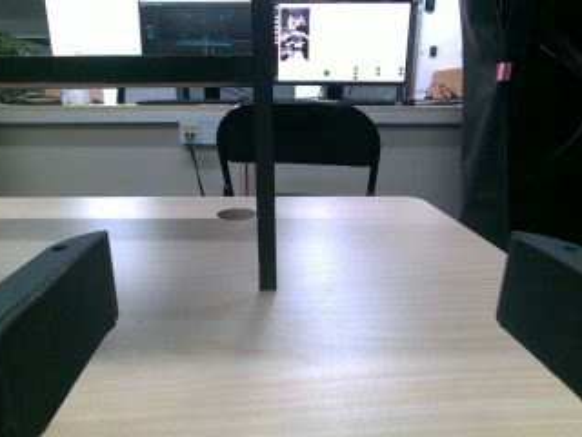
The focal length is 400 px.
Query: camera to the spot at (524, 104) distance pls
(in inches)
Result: Depth: 48.0 in.
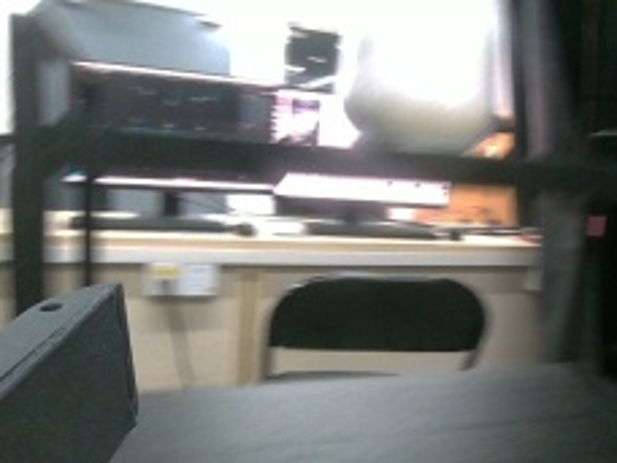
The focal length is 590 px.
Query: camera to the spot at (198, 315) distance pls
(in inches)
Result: Depth: 56.4 in.
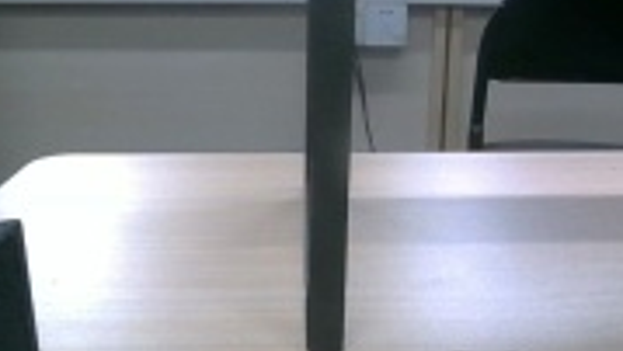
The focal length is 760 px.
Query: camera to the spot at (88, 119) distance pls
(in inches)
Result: Depth: 57.8 in.
